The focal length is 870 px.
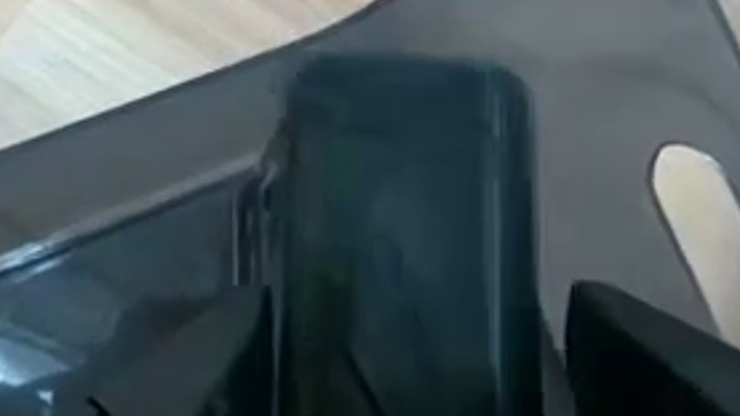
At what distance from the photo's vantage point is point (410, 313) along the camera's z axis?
0.333ft

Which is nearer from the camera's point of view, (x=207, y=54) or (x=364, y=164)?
(x=364, y=164)

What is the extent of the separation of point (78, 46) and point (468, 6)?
0.09 meters

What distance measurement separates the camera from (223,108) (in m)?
0.18

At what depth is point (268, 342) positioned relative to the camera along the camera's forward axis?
0.10m

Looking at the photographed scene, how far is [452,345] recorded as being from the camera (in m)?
0.10

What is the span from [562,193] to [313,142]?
109mm

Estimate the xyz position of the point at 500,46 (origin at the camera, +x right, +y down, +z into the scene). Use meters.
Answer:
(0.030, -0.038, 0.203)

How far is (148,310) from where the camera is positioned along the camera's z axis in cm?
17.3

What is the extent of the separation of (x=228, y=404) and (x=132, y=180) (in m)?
0.11

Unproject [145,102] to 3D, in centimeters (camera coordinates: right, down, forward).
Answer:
(-4.8, -2.2, 18.4)

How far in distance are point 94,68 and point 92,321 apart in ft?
0.18

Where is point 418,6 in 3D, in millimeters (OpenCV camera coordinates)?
(11, -46, 200)

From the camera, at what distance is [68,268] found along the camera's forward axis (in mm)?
172

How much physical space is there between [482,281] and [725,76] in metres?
0.14

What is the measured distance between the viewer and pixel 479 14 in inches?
8.03

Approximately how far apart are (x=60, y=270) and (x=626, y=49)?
0.456 feet

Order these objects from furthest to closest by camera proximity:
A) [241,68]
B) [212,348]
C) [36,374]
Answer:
[241,68], [36,374], [212,348]

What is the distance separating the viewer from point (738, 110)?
8.42 inches

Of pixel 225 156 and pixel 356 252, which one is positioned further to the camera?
pixel 225 156

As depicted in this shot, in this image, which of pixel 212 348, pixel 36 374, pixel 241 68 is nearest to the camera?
pixel 212 348

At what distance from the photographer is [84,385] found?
0.17 metres

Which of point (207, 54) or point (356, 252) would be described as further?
point (207, 54)
